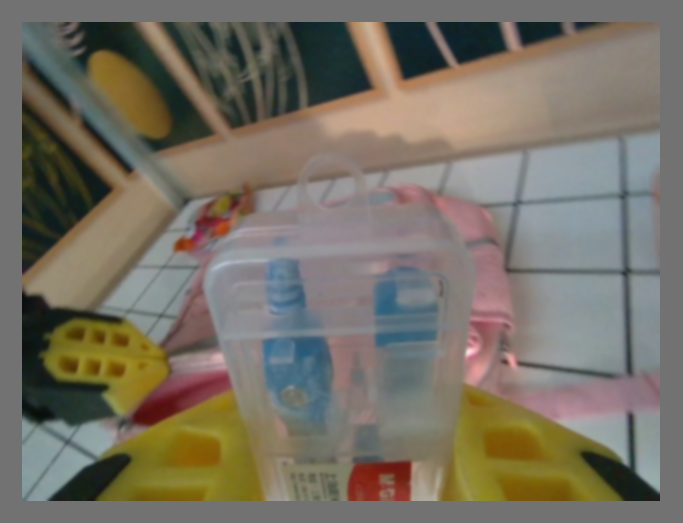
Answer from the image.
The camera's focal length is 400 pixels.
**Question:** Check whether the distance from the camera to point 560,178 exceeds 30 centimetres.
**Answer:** Yes.

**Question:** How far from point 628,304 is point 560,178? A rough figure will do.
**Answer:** I'd say 18 centimetres.

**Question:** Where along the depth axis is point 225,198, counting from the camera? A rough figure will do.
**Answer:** Roughly 73 centimetres from the viewpoint.

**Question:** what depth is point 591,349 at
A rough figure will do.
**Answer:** About 31 centimetres.

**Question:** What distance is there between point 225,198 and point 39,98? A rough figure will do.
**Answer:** Close to 40 centimetres.

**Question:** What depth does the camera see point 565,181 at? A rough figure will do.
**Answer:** I'd say 43 centimetres.

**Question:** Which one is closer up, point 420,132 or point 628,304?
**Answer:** Point 628,304, it seems.

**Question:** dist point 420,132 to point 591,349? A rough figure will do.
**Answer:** I'd say 38 centimetres.

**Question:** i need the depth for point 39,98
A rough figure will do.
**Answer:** 73 centimetres.

